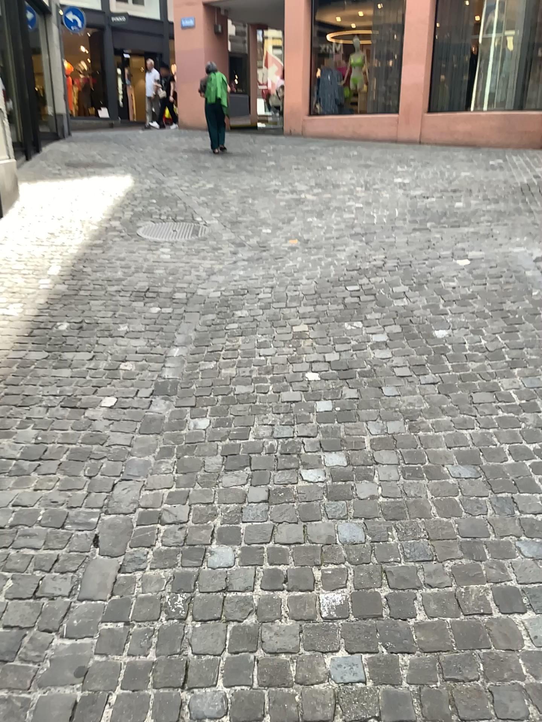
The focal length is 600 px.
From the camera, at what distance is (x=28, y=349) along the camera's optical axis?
11.4 feet

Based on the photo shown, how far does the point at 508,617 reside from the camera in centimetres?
171

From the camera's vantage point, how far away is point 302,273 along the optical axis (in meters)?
4.47

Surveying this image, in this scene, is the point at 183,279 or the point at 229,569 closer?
the point at 229,569

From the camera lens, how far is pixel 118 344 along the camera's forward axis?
3.54 meters

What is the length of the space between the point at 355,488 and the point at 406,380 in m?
0.88

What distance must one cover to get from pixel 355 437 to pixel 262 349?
3.34 feet

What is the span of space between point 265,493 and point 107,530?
0.58m

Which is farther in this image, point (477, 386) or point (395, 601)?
point (477, 386)

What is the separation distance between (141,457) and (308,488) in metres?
0.73

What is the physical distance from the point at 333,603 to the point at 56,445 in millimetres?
1418

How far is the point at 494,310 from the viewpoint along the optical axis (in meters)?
3.63

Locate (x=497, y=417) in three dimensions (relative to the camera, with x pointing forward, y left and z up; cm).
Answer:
(262, -99, -28)

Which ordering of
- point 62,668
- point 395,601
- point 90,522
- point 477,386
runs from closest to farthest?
1. point 62,668
2. point 395,601
3. point 90,522
4. point 477,386

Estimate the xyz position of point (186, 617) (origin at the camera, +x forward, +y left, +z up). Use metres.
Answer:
(1.77, 0.25, -0.78)

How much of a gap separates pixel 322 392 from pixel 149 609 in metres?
1.41

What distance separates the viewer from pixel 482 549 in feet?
6.36

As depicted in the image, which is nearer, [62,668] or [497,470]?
[62,668]

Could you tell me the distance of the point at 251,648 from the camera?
5.48 ft

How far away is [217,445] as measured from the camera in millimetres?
2584

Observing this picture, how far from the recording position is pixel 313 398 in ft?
9.50

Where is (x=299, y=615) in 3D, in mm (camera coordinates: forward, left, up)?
(1765, -86, -770)

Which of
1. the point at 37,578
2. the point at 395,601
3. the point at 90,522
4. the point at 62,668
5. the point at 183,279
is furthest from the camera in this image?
the point at 183,279
